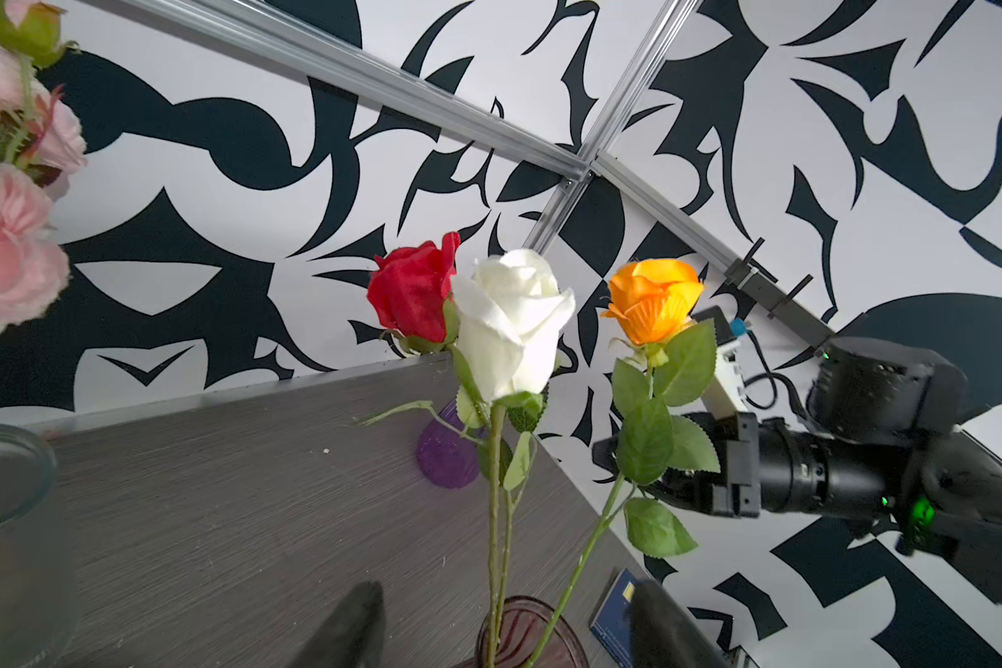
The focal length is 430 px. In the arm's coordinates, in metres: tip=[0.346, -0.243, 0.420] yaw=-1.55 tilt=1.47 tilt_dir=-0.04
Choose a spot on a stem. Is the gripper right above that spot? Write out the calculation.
Stem: at (539, 649)
Spot straight below the gripper: below the picture
Gap right in the picture ≈ 0.148 m
Gap up in the picture ≈ 0.108 m
Picture right, in the arm's axes = (cos(yaw), sin(yaw)) = (cos(-1.55), sin(-1.55)) = (0.021, -1.000)
Picture up, in the arm's axes = (-sin(yaw), cos(yaw)) = (1.000, 0.021)
Move = gap right · picture right + gap up · picture up = 0.148 · (0.021, -1.000) + 0.108 · (1.000, 0.021) = (0.111, -0.146) m
Target = tip + move = (0.346, -0.243) + (0.111, -0.146) = (0.457, -0.389) m
Distance to move = √(0.111² + (-0.146)²) = 0.183 m
Lined up (within 0.02 m)? 0.183 ≥ 0.02, so no
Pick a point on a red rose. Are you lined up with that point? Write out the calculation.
Red rose: at (412, 281)
Spot straight below the gripper: below the picture
Gap right in the picture ≈ -0.042 m
Gap up in the picture ≈ 0.154 m
Picture right, in the arm's axes = (cos(yaw), sin(yaw)) = (cos(-1.55), sin(-1.55)) = (0.021, -1.000)
Picture up, in the arm's axes = (-sin(yaw), cos(yaw)) = (1.000, 0.021)
Move = gap right · picture right + gap up · picture up = -0.042 · (0.021, -1.000) + 0.154 · (1.000, 0.021) = (0.153, 0.045) m
Target = tip + move = (0.346, -0.243) + (0.153, 0.045) = (0.499, -0.198) m
Distance to move = √(0.153² + 0.045²) = 0.159 m
Lined up (within 0.02 m)? 0.159 ≥ 0.02, so no
